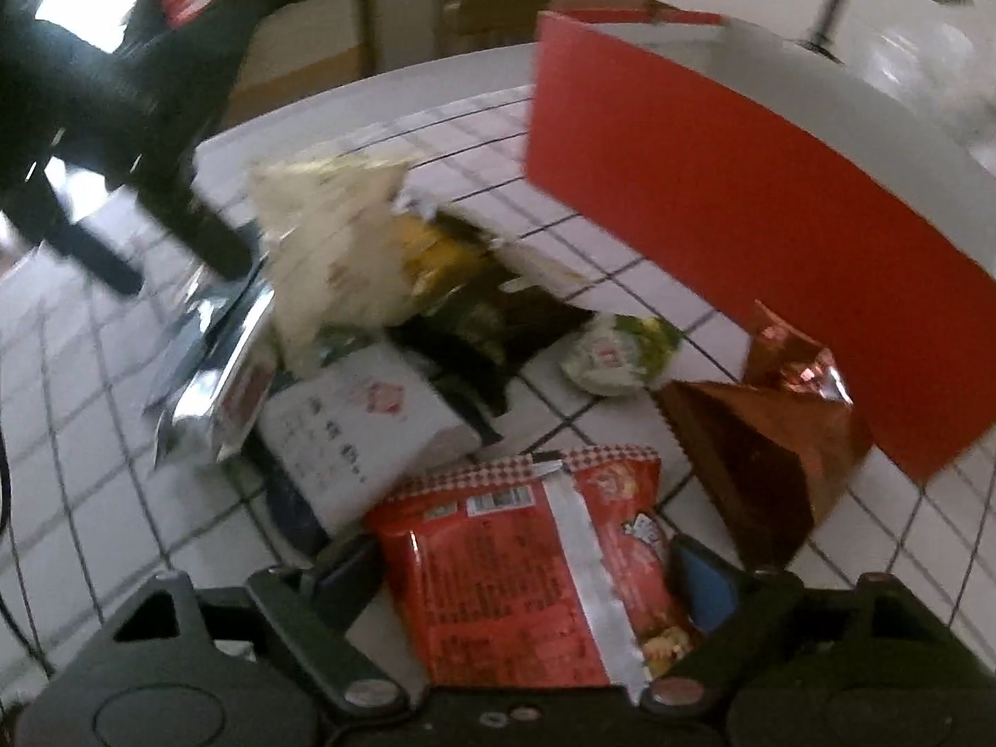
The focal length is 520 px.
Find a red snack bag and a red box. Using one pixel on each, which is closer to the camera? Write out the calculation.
Red snack bag: pixel (524, 568), depth ≈ 12.5 cm
Red box: pixel (740, 159), depth ≈ 17.9 cm
Compare the depths: 12.5 < 17.9
Answer: red snack bag
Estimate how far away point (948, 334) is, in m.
0.15
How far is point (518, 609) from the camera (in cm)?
11.9
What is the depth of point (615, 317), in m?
0.21
